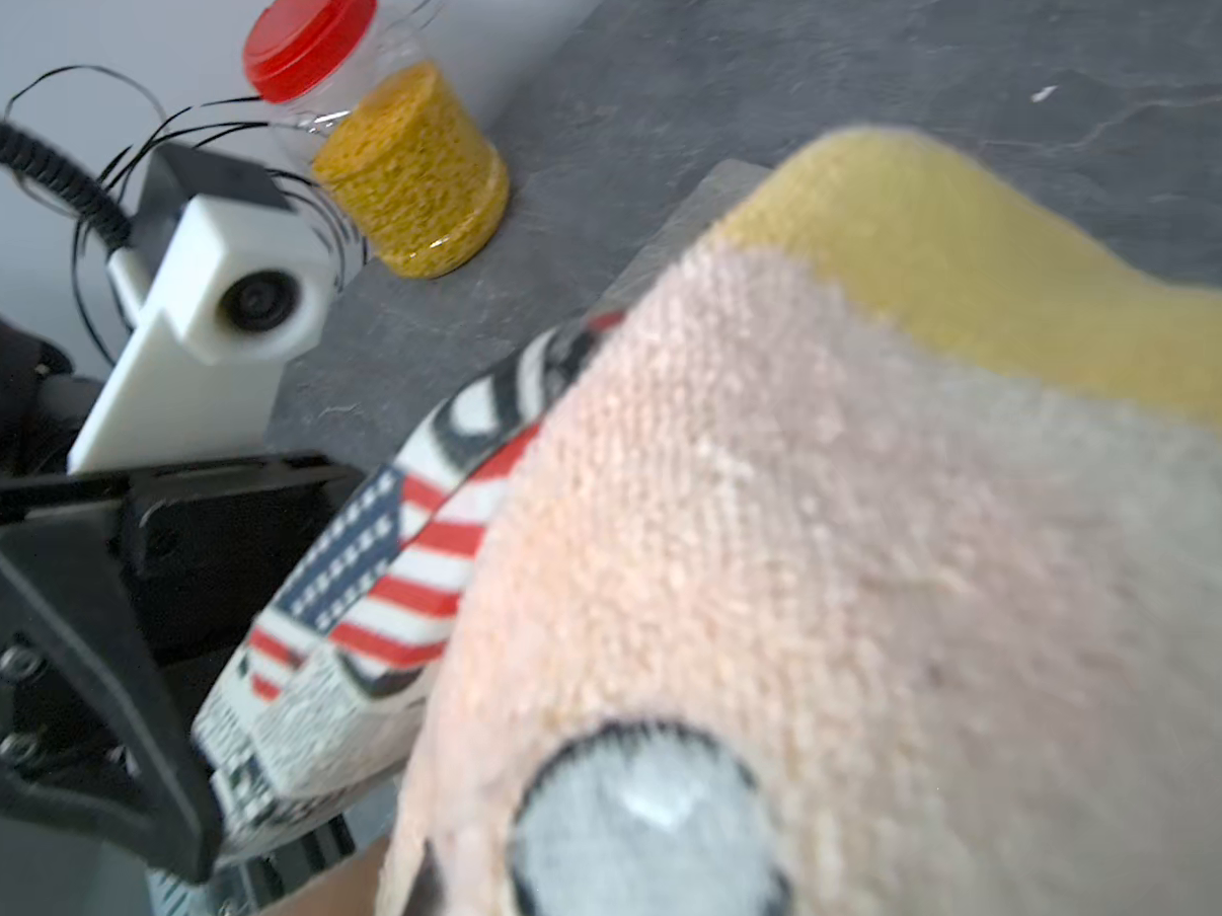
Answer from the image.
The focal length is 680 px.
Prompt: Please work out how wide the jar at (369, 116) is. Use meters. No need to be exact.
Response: I'd put it at 0.12 m.

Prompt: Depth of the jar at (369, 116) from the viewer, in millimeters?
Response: Its depth is about 504 mm.

